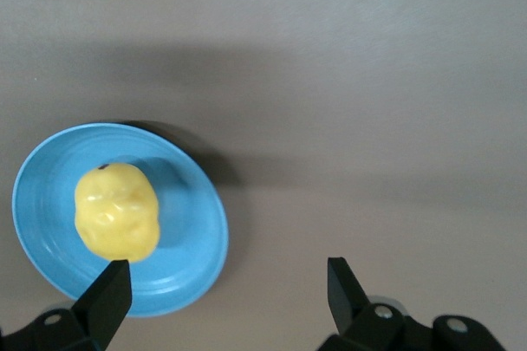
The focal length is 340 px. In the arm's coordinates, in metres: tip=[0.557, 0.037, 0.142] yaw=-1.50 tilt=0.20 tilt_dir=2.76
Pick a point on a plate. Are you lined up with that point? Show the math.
Plate: at (183, 268)
Going straight down, the gripper lands at: (251, 167)
Gap right in the picture ≈ -0.065 m
Gap up in the picture ≈ -0.101 m
Picture right, in the arm's axes = (cos(yaw), sin(yaw)) = (cos(-1.50), sin(-1.50)) = (0.071, -0.997)
Picture up, in the arm's axes = (-sin(yaw), cos(yaw)) = (0.997, 0.071)
Move = gap right × picture right + gap up × picture up = -0.065 × (0.071, -0.997) + (-0.101) × (0.997, 0.071) = (-0.105, 0.058) m
Target = tip + move = (0.557, 0.037) + (-0.105, 0.058) = (0.452, 0.095) m
Length of the move = √((-0.105)² + 0.058²) = 0.120 m
Lined up (within 0.02 m)? 0.120 ≥ 0.02, so no
